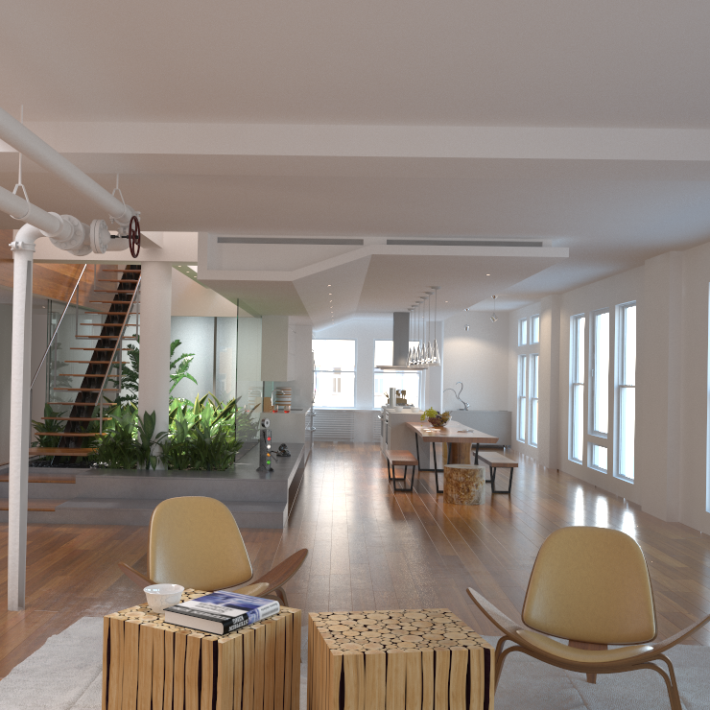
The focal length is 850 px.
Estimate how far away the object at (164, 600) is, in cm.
320.7
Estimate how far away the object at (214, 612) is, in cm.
311.8
